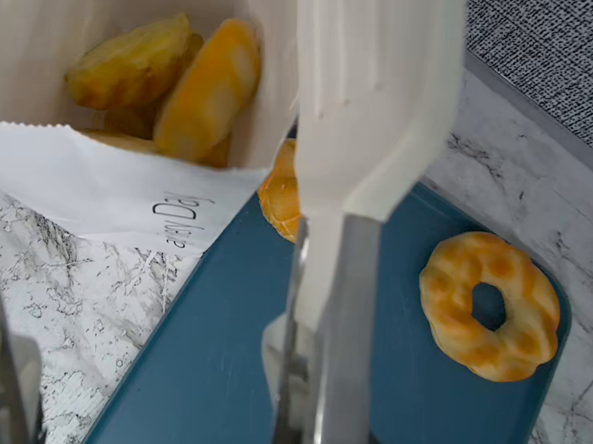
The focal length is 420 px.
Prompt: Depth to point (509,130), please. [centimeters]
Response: about 46.5 cm

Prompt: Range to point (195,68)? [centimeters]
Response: about 22.8 cm

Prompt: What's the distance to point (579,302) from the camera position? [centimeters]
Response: about 45.1 cm

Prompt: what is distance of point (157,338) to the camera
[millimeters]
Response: about 343 mm

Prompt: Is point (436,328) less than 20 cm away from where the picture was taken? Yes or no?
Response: no

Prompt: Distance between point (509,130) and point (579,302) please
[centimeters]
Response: about 14.8 cm

